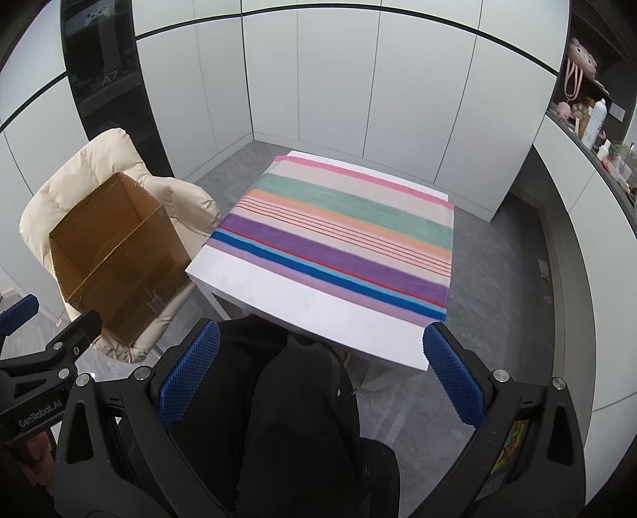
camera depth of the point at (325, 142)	151 cm
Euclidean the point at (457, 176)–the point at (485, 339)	90 cm
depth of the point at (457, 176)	121 cm
